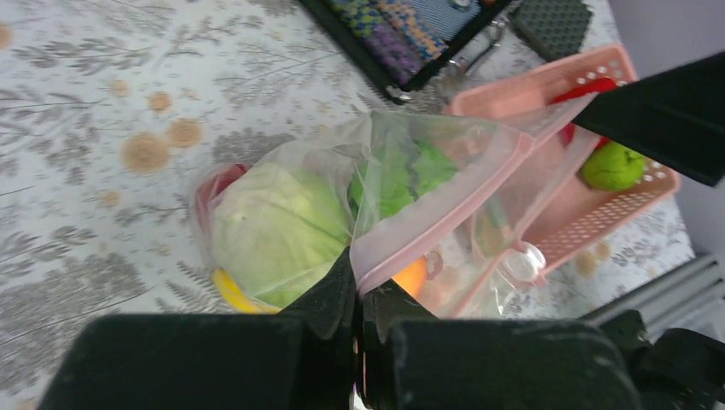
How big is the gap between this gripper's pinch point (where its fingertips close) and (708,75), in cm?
19.1

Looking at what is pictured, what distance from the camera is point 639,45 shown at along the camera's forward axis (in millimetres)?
618

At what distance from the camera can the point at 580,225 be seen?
1.524ft

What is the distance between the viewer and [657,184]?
1.607 feet

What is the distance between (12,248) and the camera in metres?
0.309

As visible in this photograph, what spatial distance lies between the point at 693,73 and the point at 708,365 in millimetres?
336

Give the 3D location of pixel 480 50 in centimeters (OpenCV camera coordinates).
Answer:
(16.1, -21.8, 50.3)

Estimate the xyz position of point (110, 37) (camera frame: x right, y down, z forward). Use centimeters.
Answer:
(-24.8, -16.8, 35.6)

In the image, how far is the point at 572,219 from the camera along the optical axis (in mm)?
503

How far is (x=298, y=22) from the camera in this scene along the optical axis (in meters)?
0.423

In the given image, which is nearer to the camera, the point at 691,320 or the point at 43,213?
the point at 43,213

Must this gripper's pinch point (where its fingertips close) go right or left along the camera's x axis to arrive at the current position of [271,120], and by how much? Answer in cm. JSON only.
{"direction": "left", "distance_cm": 9.8}

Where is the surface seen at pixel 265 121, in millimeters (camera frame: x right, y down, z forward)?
(-106, -94, 394)

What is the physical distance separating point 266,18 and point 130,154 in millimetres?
208

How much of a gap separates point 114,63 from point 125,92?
3.1 centimetres

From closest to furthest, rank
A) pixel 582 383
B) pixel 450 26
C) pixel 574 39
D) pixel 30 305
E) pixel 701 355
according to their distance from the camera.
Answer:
pixel 582 383 < pixel 30 305 < pixel 701 355 < pixel 450 26 < pixel 574 39

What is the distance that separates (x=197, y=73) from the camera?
378mm

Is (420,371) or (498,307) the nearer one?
(420,371)

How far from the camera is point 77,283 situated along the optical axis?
1.049 feet

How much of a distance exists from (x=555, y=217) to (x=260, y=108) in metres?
0.407

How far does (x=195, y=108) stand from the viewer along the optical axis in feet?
1.222

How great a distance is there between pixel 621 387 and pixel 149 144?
0.405 meters

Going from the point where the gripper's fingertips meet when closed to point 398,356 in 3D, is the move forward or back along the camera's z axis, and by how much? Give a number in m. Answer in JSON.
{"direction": "back", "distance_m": 0.117}

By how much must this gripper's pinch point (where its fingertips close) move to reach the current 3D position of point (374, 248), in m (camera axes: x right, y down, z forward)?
(0.005, -0.006, -0.028)

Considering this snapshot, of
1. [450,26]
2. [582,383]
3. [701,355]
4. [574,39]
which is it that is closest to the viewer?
[582,383]

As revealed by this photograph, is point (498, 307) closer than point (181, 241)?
No

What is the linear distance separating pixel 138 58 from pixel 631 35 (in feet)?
2.450
